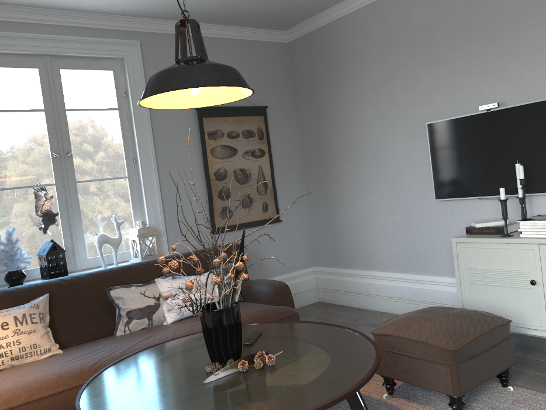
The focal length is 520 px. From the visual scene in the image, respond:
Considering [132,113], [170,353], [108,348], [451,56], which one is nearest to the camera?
[170,353]

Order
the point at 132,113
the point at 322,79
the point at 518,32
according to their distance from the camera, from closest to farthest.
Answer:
the point at 518,32, the point at 132,113, the point at 322,79

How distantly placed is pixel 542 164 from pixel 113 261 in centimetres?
321

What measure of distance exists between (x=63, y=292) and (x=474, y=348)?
2.45m

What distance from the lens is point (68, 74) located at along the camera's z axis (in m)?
4.03

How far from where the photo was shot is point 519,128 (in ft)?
11.2

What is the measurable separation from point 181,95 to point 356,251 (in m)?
2.85

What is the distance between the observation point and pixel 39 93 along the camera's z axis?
390 centimetres

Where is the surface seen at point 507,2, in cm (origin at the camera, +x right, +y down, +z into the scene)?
(155, -134, 341)

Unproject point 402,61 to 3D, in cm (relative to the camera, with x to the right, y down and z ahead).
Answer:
(104, -115, 414)

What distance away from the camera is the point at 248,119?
4885mm

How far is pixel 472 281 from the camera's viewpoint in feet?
10.8

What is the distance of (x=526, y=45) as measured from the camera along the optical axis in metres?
3.34

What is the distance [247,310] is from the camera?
345cm

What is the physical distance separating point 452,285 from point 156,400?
2.72m

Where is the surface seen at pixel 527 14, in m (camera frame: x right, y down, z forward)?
(1.64, -1.23, 3.31)

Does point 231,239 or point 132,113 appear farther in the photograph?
point 231,239

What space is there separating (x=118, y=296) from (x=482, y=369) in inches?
85.5

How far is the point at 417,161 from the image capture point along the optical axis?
4.15 meters

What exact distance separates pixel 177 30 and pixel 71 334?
2075 mm

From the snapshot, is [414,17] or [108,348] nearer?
[108,348]

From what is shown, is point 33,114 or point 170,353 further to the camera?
point 33,114

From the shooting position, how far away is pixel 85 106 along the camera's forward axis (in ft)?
13.4
